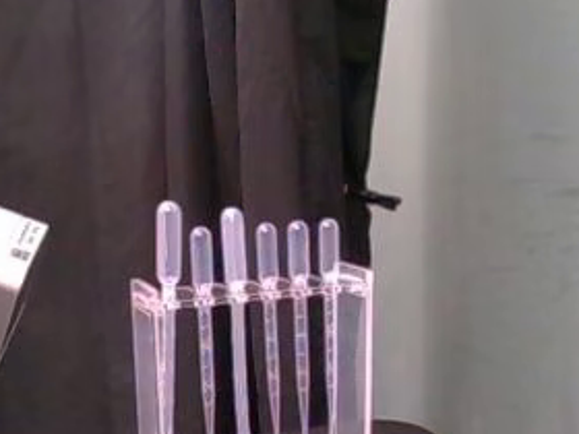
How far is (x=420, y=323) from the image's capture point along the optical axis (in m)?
1.327

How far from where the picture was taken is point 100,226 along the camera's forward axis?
1154 millimetres

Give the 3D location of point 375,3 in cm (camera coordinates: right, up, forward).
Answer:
(11.5, 28.7, 113.4)

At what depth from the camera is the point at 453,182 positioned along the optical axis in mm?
1212

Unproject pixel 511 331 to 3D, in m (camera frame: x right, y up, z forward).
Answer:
(0.299, -0.156, 1.097)

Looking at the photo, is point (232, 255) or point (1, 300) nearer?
point (1, 300)

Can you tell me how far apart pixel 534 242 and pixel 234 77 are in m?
0.430

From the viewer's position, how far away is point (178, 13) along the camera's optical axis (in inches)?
38.59

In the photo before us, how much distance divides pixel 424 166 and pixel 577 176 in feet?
1.144

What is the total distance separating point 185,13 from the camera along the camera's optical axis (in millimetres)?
979

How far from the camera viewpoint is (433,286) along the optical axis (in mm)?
1286

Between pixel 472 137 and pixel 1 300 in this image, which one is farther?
pixel 472 137

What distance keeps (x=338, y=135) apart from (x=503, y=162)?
0.283m

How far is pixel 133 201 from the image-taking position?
1.102m

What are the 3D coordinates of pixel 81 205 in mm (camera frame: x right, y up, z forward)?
(-298, 15, 1163)

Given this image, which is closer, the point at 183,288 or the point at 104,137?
the point at 183,288

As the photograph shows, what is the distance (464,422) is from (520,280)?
275 mm

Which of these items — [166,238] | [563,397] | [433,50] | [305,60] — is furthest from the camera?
[433,50]

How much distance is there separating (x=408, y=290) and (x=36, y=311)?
59.9cm

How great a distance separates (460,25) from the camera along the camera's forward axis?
46.31 inches

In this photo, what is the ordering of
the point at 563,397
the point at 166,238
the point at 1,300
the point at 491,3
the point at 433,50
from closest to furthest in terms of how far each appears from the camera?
the point at 1,300
the point at 166,238
the point at 563,397
the point at 491,3
the point at 433,50

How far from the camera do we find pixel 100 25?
43.74 inches

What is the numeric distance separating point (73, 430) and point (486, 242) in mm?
675
